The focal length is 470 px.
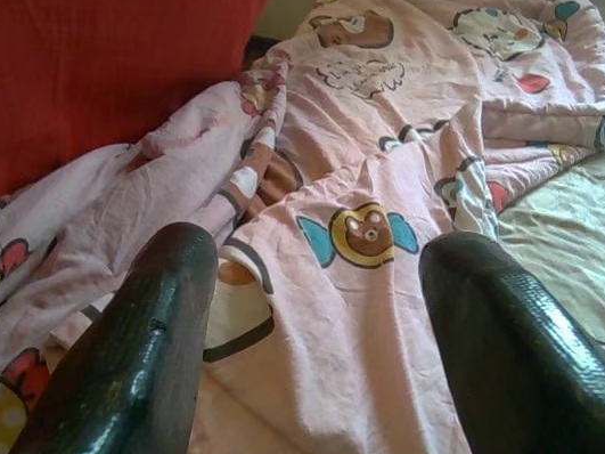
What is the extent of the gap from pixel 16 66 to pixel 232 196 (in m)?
0.223

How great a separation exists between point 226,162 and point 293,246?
166 millimetres

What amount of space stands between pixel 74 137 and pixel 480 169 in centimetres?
45.5

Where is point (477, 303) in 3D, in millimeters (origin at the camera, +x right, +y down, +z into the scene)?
(29, 13, 77)

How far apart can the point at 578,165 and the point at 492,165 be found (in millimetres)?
184

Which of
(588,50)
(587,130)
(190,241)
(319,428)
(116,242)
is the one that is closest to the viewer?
(190,241)

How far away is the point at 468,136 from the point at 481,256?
0.557 m

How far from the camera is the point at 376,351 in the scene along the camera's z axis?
14.98 inches

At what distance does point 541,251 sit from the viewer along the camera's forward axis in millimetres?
557

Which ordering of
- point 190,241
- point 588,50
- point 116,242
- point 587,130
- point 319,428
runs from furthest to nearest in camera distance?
1. point 588,50
2. point 587,130
3. point 116,242
4. point 319,428
5. point 190,241

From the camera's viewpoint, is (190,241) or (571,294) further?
(571,294)

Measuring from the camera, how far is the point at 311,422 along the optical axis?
325 mm

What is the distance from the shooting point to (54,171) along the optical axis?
46.8cm

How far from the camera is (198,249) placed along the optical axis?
0.308 ft

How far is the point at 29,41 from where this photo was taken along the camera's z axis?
0.317 meters

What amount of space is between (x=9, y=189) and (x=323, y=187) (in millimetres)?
303

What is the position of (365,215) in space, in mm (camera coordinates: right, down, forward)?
(60, -12, 448)

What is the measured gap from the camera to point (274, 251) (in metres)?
0.381

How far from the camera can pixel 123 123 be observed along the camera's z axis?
524 mm

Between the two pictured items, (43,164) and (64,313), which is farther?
(43,164)

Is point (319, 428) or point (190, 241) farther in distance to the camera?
point (319, 428)

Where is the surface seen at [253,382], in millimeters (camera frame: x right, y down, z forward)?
(-37, 115, 335)

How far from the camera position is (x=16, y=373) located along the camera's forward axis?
32.6 centimetres
